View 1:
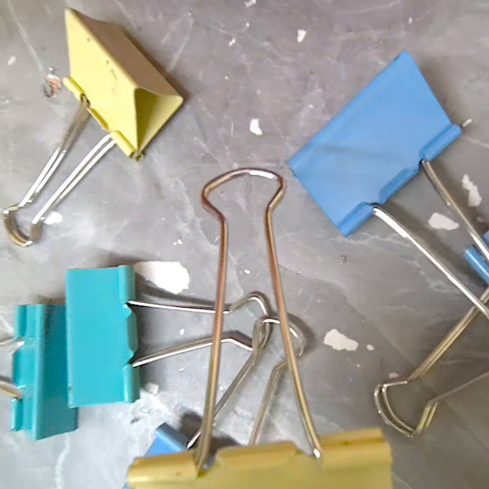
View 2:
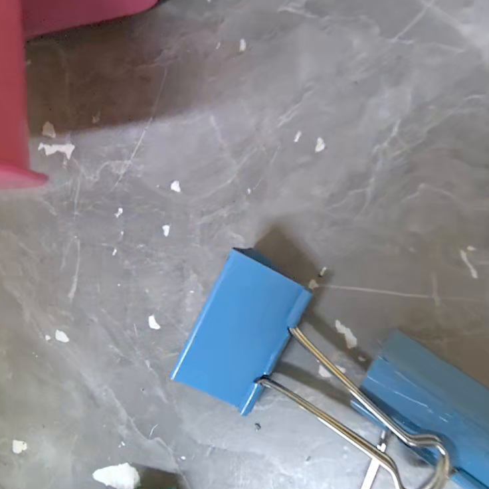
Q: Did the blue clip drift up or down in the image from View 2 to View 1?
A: up
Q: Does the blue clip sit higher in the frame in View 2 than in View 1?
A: no
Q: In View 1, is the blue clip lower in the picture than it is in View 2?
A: no
